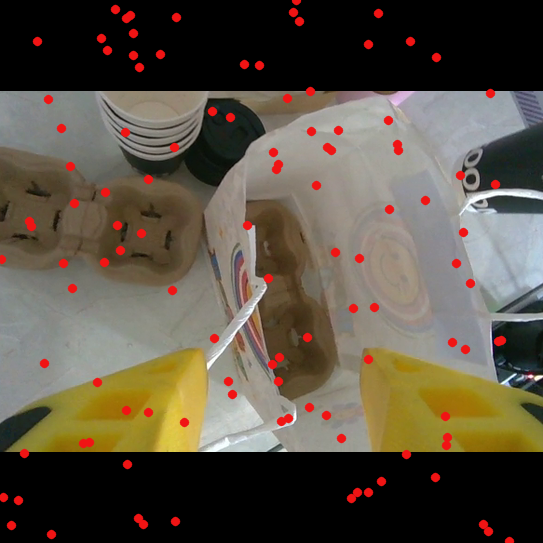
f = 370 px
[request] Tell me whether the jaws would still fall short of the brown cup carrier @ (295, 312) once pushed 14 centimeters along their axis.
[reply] yes
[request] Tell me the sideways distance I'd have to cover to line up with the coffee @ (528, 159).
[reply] Roughly 19.2 centimeters to the right for the coffee @ (528, 159).
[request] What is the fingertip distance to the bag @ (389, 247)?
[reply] approx 22.5 centimeters
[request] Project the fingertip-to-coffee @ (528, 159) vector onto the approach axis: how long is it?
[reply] Looks like 20.7 centimeters.
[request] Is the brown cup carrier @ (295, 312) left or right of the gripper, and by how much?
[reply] 1.7 centimeters to the right, approximately.
